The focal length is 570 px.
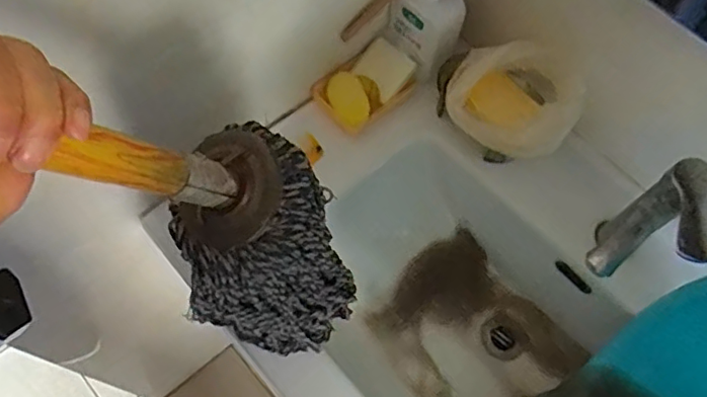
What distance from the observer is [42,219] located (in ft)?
1.985

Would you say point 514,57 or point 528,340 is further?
point 528,340

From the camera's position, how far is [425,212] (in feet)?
2.672

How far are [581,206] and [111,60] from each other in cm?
62.4

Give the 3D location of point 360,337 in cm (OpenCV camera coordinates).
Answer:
(0.9, 19.1, 78.6)

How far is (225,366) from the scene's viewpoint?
139.7 cm

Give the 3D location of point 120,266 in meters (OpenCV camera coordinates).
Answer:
(-0.303, 0.089, 0.744)

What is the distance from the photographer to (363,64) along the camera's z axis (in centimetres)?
76.8

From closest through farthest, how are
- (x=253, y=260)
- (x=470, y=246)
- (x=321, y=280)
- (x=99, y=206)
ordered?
(x=253, y=260)
(x=321, y=280)
(x=99, y=206)
(x=470, y=246)

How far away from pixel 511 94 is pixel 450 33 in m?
0.109

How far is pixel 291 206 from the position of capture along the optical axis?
1.265ft

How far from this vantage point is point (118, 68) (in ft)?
1.664

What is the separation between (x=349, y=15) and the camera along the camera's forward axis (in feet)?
2.229

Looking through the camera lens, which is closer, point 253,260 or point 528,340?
point 253,260

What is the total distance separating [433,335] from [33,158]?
0.635 meters

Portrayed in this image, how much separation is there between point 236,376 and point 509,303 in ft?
2.658

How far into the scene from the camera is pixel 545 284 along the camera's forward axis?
82.1 cm

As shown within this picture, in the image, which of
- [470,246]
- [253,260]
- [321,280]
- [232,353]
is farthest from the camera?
[232,353]

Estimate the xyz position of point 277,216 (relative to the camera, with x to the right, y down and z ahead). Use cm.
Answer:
(-5.1, 1.2, 38.2)

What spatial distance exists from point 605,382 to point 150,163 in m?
0.588

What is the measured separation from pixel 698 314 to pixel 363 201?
40.6 cm

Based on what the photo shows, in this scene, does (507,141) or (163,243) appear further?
(163,243)

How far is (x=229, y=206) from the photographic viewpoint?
37.4 centimetres
